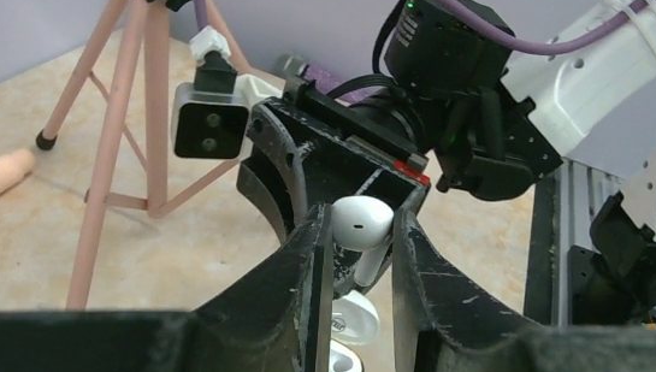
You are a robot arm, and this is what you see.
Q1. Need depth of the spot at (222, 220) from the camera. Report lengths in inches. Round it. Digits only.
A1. 23

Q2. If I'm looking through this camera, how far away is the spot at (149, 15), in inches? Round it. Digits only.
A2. 15

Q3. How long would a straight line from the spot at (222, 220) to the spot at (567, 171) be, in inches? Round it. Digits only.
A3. 21

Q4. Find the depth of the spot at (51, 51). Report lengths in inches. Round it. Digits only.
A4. 30

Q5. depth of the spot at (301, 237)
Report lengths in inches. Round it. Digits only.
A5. 5

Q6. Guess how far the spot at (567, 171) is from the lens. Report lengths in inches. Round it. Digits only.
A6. 30

